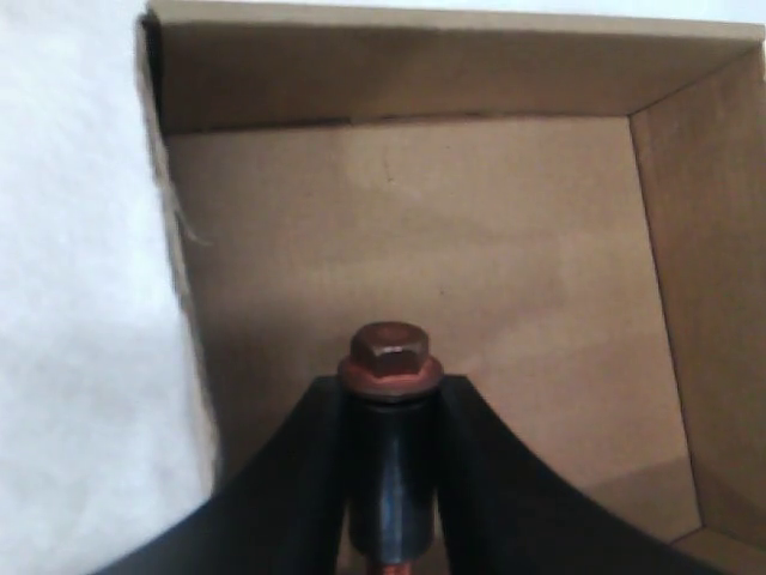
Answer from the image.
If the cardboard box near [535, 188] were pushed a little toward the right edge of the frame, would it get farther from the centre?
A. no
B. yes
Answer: B
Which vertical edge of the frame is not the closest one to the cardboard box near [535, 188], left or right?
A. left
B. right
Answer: A
